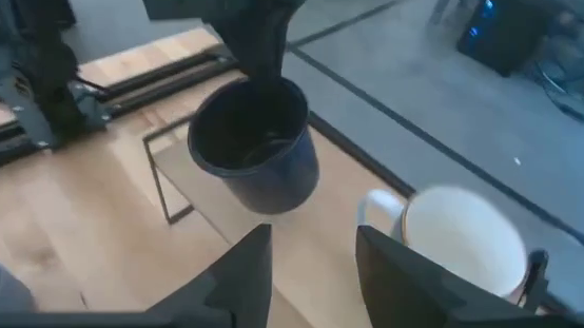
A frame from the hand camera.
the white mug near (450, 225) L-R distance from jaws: right: 4.4 inches
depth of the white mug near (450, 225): 10.2 inches
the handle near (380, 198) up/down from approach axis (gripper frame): down: 2.4 inches
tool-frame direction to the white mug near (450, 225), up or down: down
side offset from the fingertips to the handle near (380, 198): right: 2.6 inches
